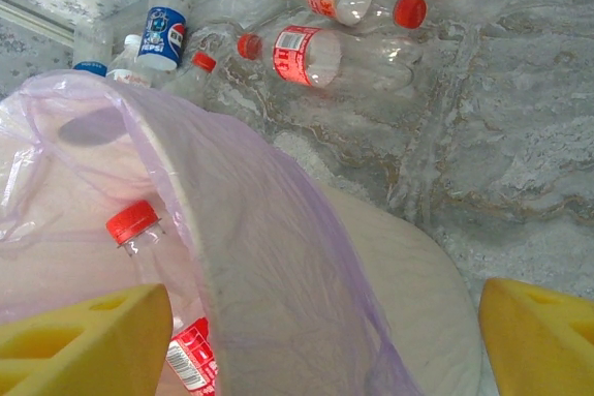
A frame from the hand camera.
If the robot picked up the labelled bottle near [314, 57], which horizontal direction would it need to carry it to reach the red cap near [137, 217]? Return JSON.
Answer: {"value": "left"}
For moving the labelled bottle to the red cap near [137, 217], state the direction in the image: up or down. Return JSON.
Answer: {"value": "down"}
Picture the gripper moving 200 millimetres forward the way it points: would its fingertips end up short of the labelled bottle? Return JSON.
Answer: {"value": true}
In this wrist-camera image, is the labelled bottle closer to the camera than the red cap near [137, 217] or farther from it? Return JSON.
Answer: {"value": "farther"}
